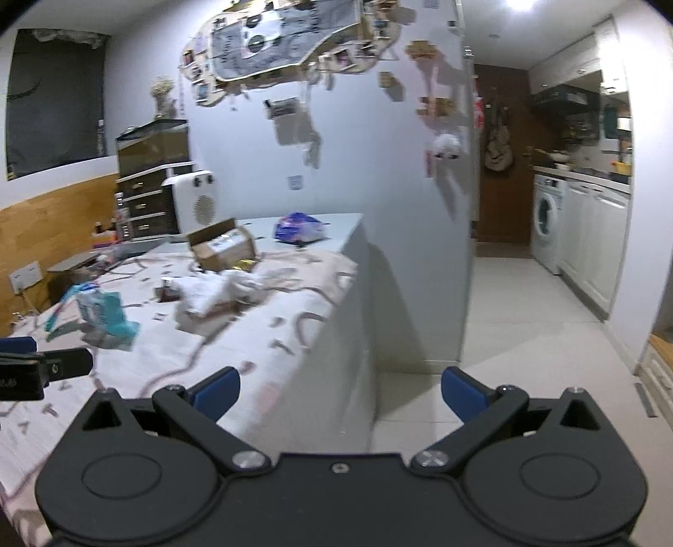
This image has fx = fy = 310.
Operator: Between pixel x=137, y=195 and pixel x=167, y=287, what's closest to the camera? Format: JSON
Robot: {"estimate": "pixel x=167, y=287"}
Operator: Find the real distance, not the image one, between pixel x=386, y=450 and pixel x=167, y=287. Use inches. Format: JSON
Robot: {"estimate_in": 35.9}
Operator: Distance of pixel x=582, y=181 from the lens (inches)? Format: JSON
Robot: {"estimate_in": 64.6}
